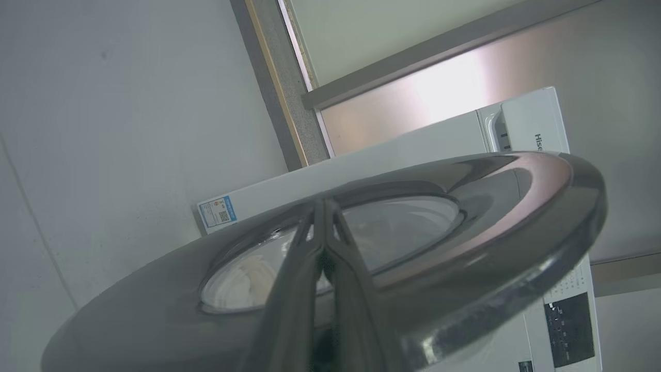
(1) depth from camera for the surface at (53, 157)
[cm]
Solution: 46.0cm from the camera.
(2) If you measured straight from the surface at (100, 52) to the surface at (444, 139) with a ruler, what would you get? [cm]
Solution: Roughly 80.4cm.
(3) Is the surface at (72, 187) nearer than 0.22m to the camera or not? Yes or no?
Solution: No.
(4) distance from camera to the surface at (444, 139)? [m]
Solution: It's 0.455m away.
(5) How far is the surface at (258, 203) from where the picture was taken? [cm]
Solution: It's roughly 56.7cm from the lens.
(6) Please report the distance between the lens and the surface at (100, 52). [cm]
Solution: Depth: 58.2cm.
